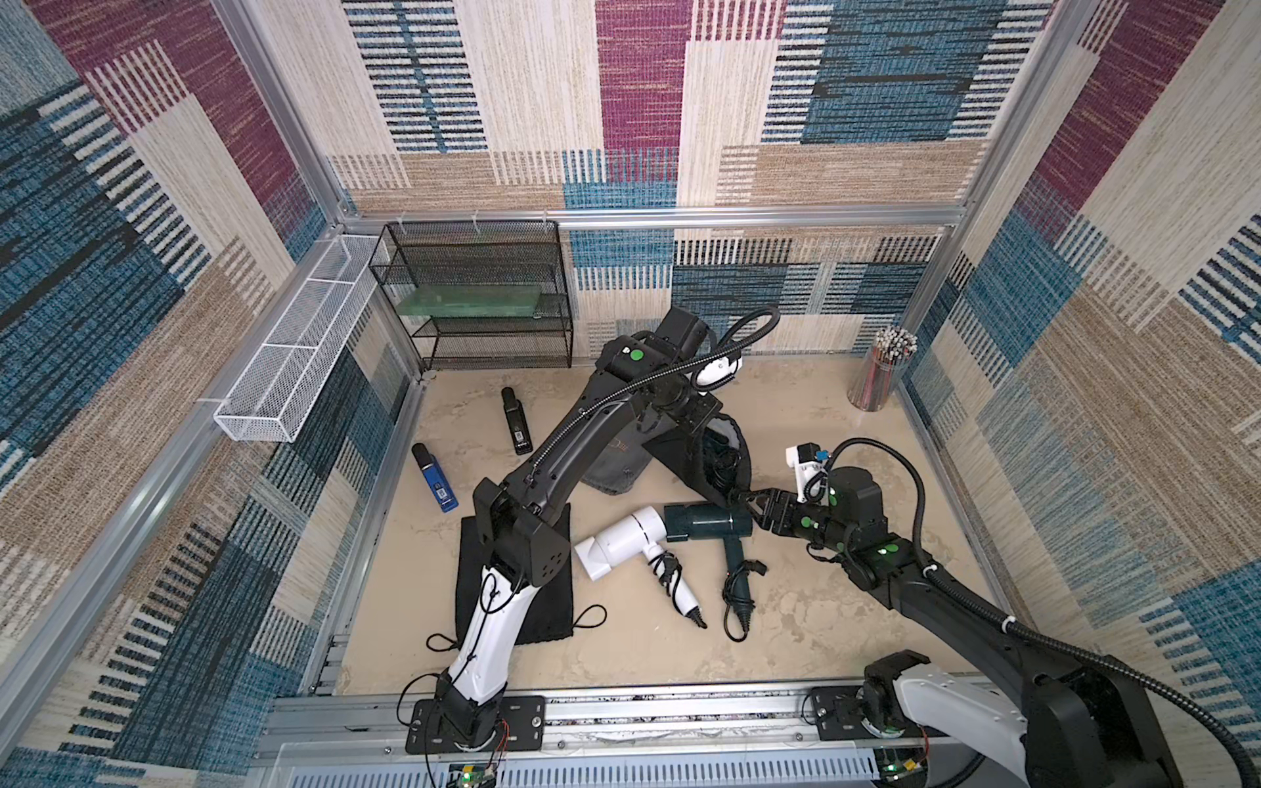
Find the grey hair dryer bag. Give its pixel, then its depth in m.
(615, 468), 1.028 m
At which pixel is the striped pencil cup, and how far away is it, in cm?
(871, 389), 108.0 cm
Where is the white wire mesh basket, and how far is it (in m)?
(272, 394), 0.720 m
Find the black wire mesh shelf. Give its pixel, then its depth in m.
(467, 294), 1.089 m
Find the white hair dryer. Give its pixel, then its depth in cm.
(620, 537), 88.9 cm
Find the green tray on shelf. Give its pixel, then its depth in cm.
(436, 301), 100.6 cm
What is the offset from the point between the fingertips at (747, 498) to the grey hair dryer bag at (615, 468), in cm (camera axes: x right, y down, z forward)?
-23.3, -2.9, 18.4
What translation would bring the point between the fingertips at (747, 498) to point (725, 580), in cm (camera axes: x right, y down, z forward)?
-3.5, 14.4, 1.9
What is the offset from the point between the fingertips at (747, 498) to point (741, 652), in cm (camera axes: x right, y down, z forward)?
-1.7, 24.6, -3.0
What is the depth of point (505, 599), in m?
0.584
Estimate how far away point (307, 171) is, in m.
0.857
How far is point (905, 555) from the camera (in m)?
0.618
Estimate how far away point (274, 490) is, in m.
0.785
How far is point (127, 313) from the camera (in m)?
0.556
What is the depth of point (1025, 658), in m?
0.459
